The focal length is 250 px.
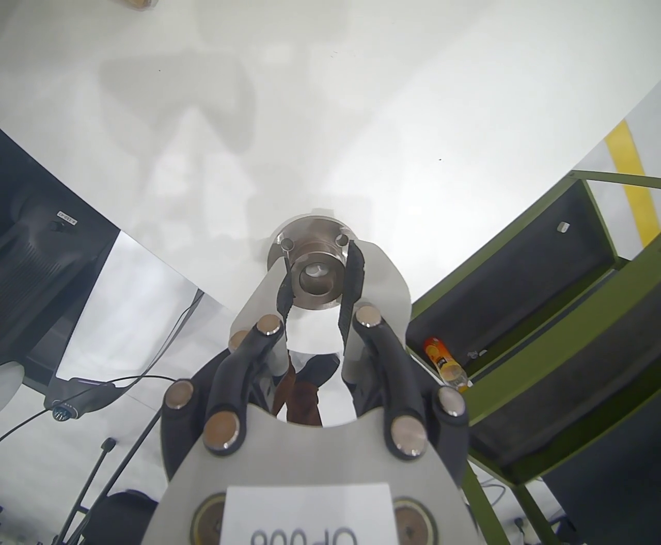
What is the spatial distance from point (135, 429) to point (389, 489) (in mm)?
1416

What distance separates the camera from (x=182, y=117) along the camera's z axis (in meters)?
0.119

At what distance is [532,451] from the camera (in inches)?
21.75

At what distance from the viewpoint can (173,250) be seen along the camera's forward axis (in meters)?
0.143

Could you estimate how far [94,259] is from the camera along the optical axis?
0.516 meters

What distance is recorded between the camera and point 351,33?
4.16 inches

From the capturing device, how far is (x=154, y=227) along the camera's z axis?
0.452ft

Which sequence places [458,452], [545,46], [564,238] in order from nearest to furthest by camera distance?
[458,452]
[545,46]
[564,238]

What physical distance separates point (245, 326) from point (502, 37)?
0.176 metres

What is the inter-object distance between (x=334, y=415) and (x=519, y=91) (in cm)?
128.0

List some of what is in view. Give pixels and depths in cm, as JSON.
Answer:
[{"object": "orange can", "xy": [443, 361], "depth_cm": 70.3}, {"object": "green rack", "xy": [541, 336], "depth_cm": 41.8}, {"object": "white tabletop", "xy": [310, 102], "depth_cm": 11.6}, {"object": "round metal fitting", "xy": [315, 279], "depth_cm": 12.4}]

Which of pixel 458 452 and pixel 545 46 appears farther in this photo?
pixel 545 46

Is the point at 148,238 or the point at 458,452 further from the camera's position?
the point at 148,238

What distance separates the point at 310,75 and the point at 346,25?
0.027 metres

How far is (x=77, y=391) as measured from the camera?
0.523 metres

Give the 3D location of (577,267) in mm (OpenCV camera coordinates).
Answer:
(802, 6, 698)

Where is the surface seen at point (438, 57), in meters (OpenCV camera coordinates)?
(0.057, -0.098, 0.108)

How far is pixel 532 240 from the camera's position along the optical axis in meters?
0.658
